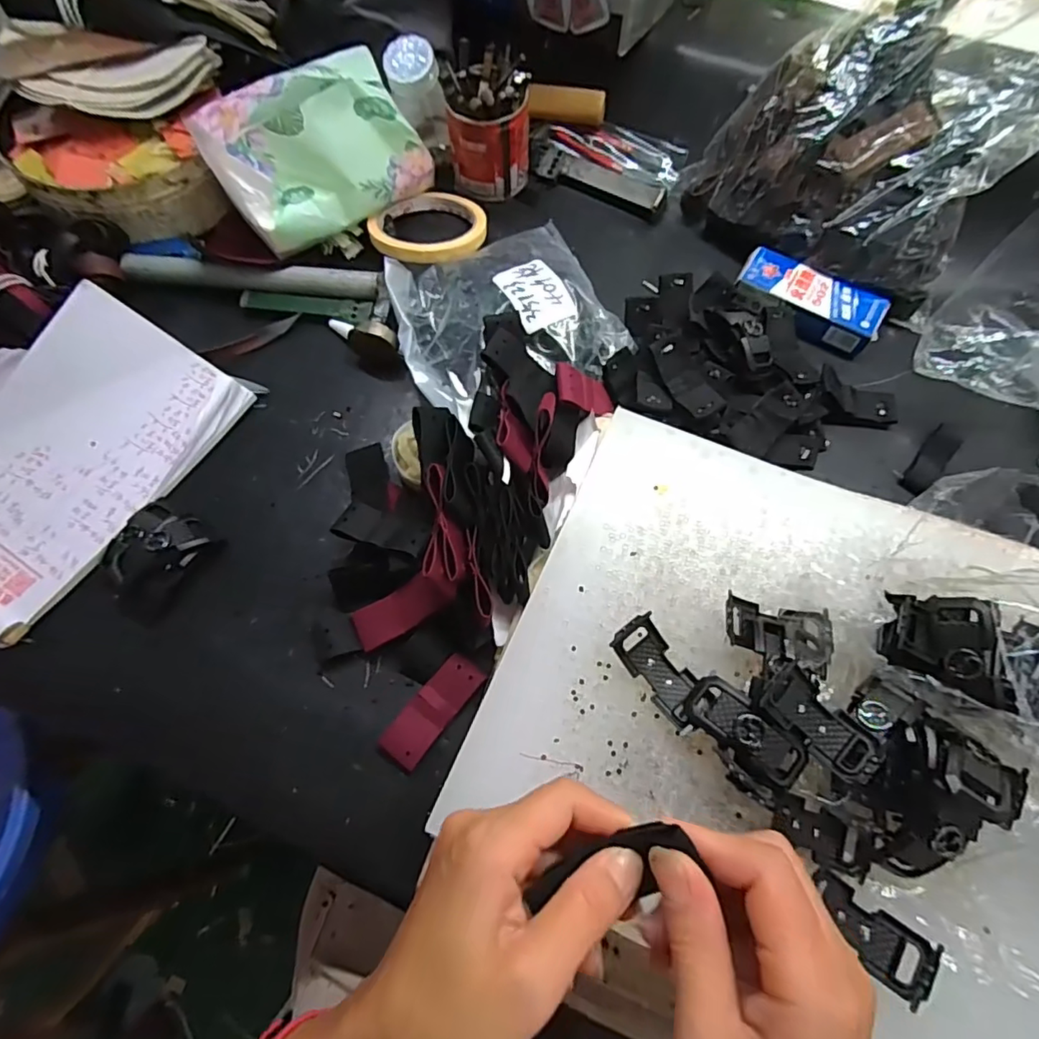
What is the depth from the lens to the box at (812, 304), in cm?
42.4
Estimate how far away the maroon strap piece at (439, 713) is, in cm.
32.3
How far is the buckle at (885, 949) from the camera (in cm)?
24.5
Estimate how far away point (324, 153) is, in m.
0.383
